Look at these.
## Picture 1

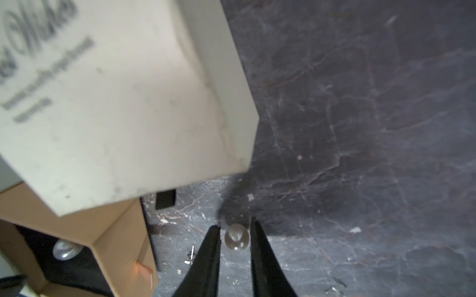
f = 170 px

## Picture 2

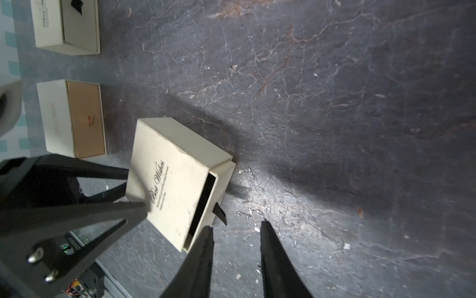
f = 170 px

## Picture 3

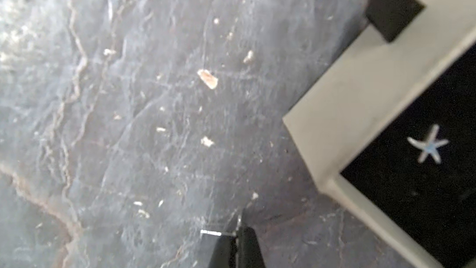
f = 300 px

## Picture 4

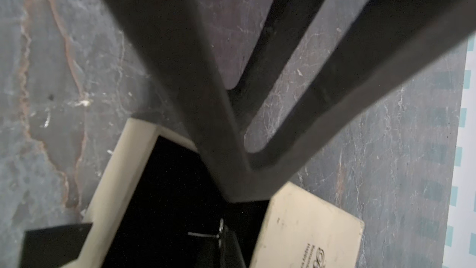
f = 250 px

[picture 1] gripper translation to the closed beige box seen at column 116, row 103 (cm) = left 2.7, then up 7.9, then back 2.5
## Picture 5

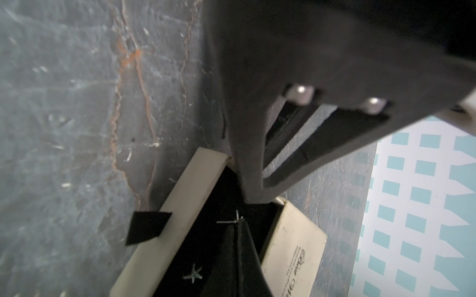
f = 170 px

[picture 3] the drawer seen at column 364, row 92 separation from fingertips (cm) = 6.6
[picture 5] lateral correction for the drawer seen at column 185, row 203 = left
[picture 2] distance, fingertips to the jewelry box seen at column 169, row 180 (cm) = 6.8
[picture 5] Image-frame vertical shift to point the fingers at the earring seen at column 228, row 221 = up
